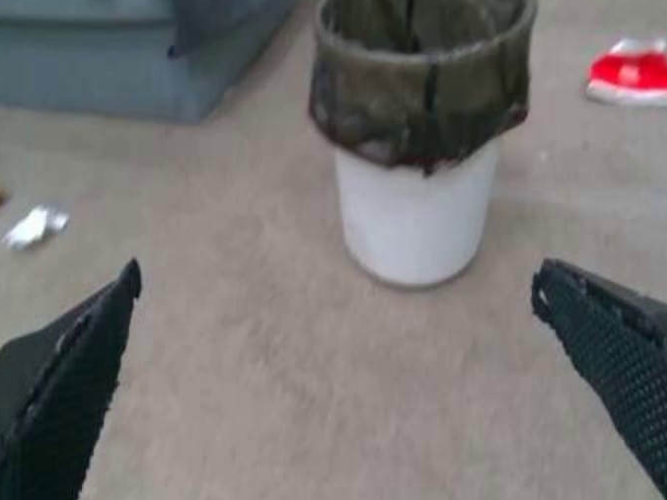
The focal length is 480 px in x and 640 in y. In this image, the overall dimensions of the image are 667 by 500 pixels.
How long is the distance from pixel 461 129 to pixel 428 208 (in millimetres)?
96

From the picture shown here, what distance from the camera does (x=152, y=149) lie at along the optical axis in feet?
3.26

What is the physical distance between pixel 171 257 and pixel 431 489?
47.9 cm

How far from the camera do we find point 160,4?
35.44 inches

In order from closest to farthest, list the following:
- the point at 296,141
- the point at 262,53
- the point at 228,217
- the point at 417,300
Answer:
the point at 417,300
the point at 228,217
the point at 296,141
the point at 262,53

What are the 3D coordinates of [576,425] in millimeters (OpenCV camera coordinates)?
(255, 140, 533)

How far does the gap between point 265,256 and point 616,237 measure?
0.51 meters

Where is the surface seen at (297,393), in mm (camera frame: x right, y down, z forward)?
(-44, 130, 578)

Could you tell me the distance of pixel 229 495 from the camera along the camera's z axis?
19.74 inches

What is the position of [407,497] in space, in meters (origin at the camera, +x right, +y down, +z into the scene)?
(0.073, 0.186, 0.489)

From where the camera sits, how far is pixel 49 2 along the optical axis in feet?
3.22

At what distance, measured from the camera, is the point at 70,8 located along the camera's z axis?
973 millimetres

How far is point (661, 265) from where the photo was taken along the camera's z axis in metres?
0.68

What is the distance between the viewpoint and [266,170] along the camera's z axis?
90.4 cm

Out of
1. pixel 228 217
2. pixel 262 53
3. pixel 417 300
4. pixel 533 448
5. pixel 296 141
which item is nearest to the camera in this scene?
pixel 533 448

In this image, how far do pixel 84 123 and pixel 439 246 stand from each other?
34.29 inches

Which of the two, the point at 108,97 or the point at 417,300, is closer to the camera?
the point at 417,300

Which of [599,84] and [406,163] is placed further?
[599,84]

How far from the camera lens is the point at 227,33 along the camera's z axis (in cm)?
111.0

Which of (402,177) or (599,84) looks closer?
(402,177)

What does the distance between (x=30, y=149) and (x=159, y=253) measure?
513 mm

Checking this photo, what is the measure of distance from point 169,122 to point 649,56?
97.6cm

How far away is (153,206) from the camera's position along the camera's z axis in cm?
85.9
